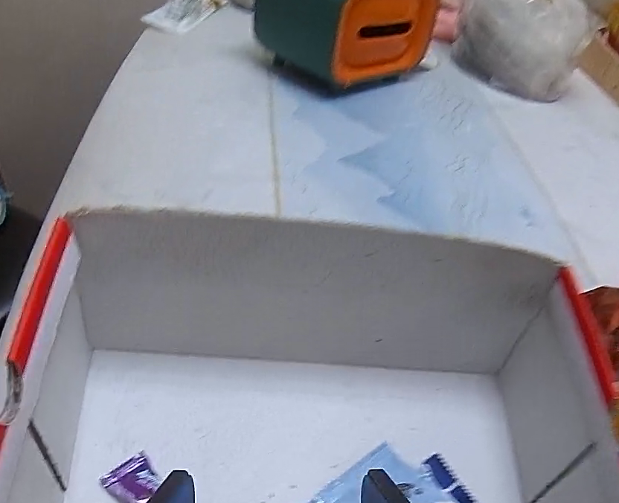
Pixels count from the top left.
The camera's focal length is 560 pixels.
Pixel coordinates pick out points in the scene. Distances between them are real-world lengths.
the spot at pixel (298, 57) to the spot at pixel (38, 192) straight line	932 mm.
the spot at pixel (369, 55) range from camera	631 mm.
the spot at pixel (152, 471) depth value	274 mm.
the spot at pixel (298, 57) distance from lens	620 mm.
